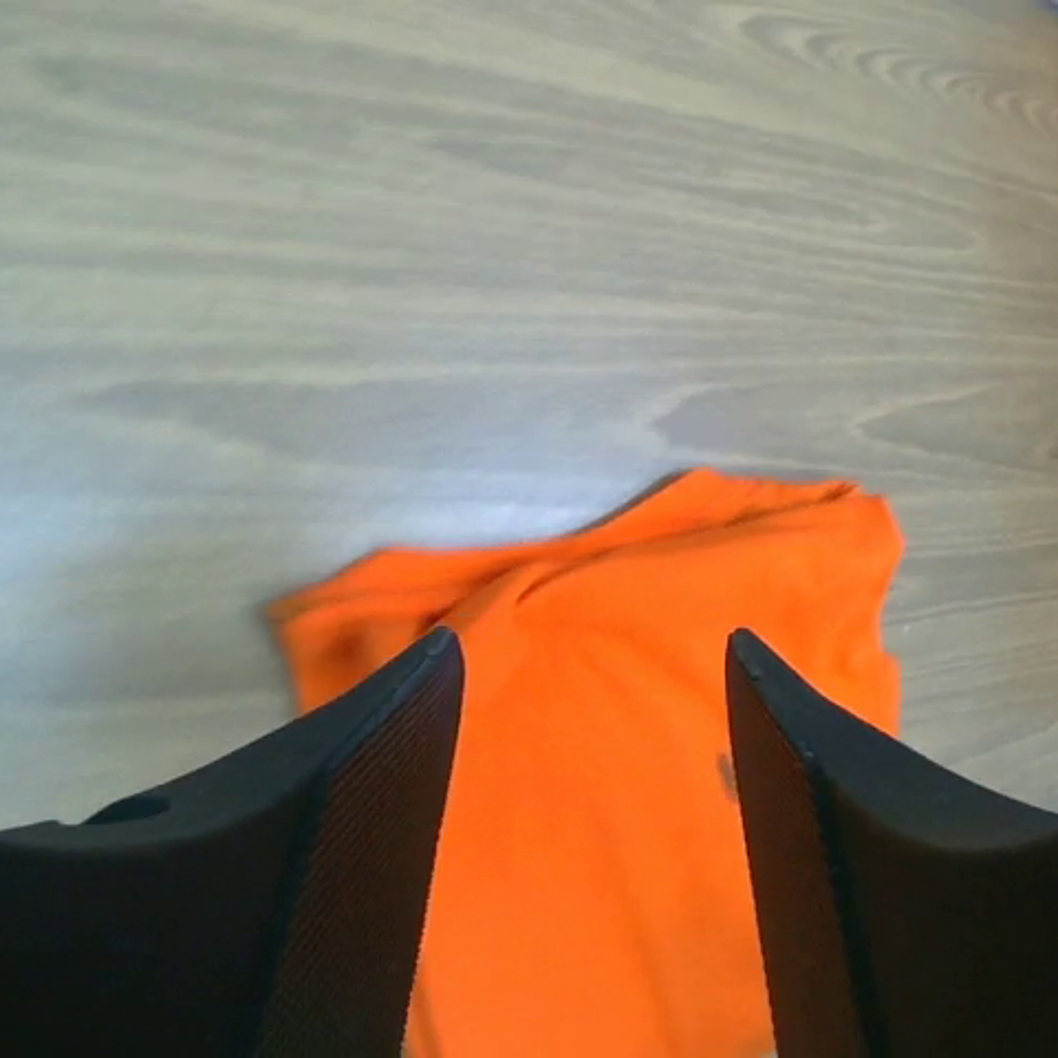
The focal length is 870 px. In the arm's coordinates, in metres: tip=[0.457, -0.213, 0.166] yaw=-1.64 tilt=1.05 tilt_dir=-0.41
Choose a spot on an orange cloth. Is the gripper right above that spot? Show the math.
Orange cloth: at (591, 920)
Where the gripper would land: (386, 630)
Gap right in the picture ≈ 0.068 m
Gap up in the picture ≈ -0.097 m
Picture right, in the arm's axes = (cos(yaw), sin(yaw)) = (cos(-1.64), sin(-1.64)) = (-0.069, -0.998)
Picture up, in the arm's axes = (-sin(yaw), cos(yaw)) = (0.998, -0.069)
Move = gap right * picture right + gap up * picture up = 0.068 * (-0.069, -0.998) + (-0.097) * (0.998, -0.069) = (-0.101, -0.061) m
New position = tip + move = (0.457, -0.213) + (-0.101, -0.061) = (0.356, -0.274) m
Length of the move = sqrt((-0.101)^2 + (-0.061)^2) = 0.118 m
Lined up (within 0.02 m)? 0.118 >= 0.02, so no
